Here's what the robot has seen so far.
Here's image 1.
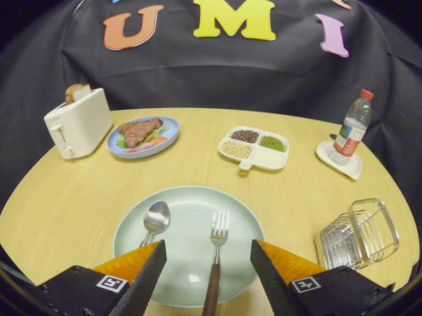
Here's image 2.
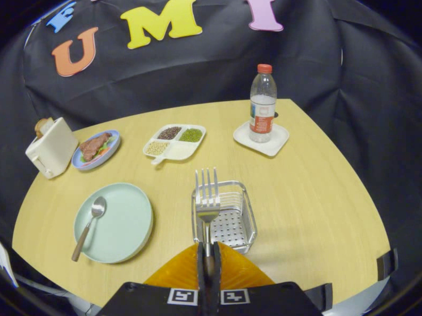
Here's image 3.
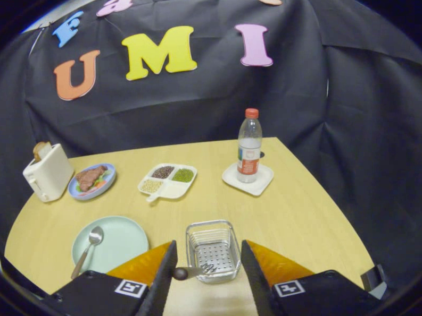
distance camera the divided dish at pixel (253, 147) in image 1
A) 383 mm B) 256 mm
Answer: A
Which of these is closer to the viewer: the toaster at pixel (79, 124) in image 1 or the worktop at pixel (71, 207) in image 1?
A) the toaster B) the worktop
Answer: B
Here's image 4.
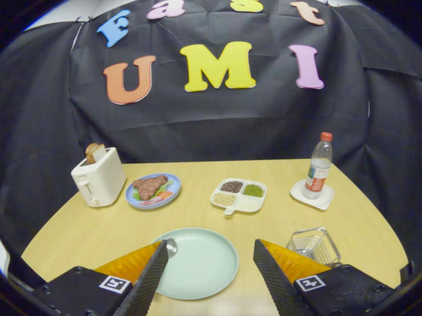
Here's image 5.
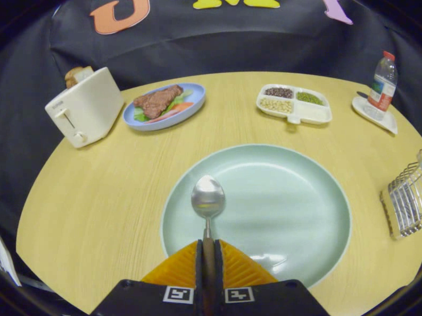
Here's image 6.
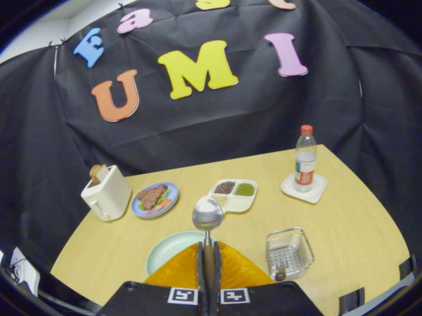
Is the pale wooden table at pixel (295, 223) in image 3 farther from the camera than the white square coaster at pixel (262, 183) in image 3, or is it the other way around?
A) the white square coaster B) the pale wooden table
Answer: A
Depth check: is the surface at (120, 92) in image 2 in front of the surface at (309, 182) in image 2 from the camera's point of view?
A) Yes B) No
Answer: B
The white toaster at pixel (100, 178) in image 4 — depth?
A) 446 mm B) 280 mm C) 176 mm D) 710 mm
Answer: A
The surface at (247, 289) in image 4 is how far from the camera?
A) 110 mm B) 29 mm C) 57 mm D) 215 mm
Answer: D
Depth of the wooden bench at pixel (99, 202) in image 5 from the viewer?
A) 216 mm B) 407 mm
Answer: A
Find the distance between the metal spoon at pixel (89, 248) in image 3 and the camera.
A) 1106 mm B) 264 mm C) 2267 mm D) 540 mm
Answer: B
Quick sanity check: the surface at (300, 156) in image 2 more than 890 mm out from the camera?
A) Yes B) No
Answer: B
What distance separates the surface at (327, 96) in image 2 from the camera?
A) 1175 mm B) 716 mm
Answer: B
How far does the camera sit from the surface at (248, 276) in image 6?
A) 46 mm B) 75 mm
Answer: B
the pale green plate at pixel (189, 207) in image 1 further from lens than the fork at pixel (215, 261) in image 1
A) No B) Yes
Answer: B
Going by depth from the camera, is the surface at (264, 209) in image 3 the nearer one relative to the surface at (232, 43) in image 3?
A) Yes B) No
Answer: A
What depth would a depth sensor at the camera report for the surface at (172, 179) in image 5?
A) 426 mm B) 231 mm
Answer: B
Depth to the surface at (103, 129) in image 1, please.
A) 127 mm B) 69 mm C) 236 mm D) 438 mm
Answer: D
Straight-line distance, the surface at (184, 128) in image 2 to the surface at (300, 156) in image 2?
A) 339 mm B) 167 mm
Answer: A
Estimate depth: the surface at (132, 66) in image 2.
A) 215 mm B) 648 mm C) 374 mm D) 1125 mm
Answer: B
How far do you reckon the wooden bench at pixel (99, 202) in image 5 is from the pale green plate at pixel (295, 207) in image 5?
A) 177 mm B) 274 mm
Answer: B
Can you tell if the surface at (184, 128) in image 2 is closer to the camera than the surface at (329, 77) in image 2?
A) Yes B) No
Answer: A
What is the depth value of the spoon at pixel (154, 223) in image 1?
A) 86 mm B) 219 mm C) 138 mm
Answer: B
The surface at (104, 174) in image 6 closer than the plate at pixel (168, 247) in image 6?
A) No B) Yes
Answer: A
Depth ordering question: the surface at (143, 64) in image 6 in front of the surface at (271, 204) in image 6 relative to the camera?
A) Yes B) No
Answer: B
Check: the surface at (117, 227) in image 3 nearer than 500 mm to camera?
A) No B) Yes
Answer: B
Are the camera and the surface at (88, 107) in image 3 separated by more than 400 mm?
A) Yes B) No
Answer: A
